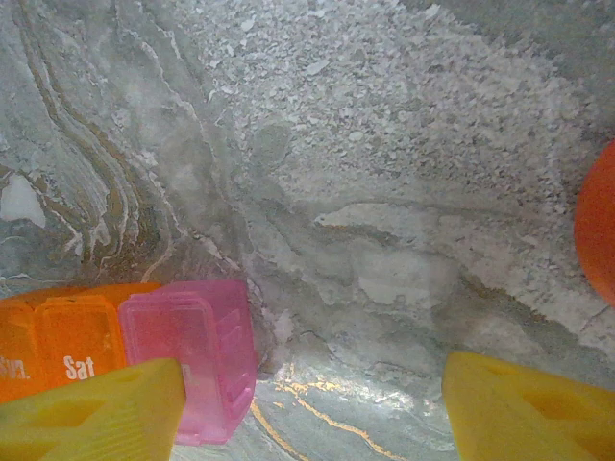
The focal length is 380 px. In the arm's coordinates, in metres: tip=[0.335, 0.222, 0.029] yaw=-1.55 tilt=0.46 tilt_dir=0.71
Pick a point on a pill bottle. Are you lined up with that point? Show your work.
Pill bottle: pixel (598, 226)
Spot straight below the gripper: (327, 351)
Gap right in the picture ~ 0.061 m
Gap up in the picture ~ 0.037 m
Picture right, in the arm's axes = (cos(yaw), sin(yaw)) = (cos(-1.55), sin(-1.55)) = (0.021, -1.000)
Picture up, in the arm's axes = (-sin(yaw), cos(yaw)) = (1.000, 0.021)
Move = gap right * picture right + gap up * picture up = 0.061 * (0.021, -1.000) + 0.037 * (1.000, 0.021) = (0.038, -0.060) m
New position = tip + move = (0.335, 0.222) + (0.038, -0.060) = (0.373, 0.162) m
Length of the move = sqrt(0.038**2 + (-0.060)**2) = 0.071 m
Lined up (within 0.02 m)? 0.071 >= 0.02, so no
